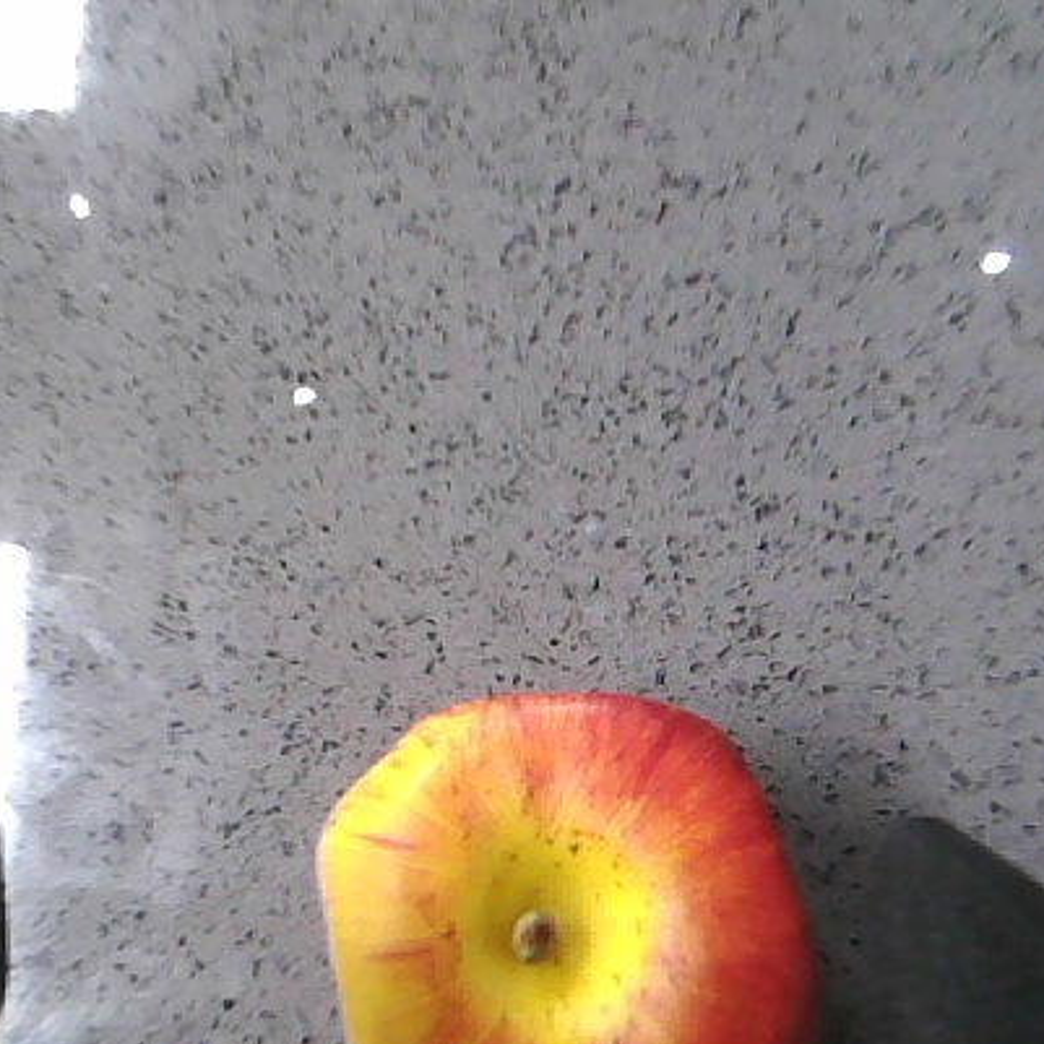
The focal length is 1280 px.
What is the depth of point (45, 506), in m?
0.255
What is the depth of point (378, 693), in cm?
23.6
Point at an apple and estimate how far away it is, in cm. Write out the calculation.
Position in the image: (574, 948)
Opposite edges: (338, 977), (800, 902)
Size in pixels = √((800 − 338)² + (977 − 902)²) = 468 px
Actual size ≈ 5.8 cm
Depth = focal length × actual size / size in pixels = 1280 × 5.8 / 468 = 15.9 cm
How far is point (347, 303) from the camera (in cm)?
25.8
